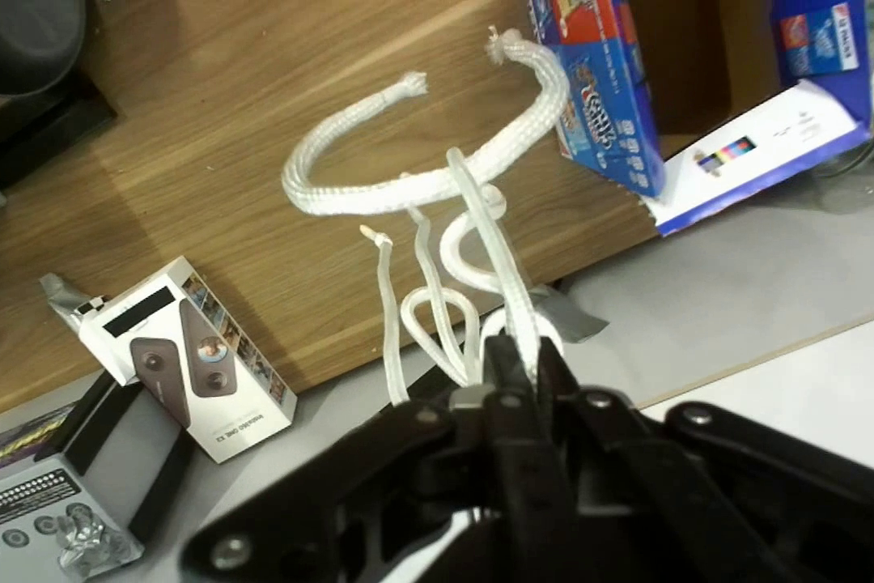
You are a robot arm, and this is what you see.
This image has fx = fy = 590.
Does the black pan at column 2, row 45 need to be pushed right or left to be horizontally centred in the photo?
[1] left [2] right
2

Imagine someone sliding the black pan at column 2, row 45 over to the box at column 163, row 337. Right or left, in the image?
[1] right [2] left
1

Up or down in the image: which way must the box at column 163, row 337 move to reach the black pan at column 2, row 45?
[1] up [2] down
1

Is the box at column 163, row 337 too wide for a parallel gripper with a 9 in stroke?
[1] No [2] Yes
1

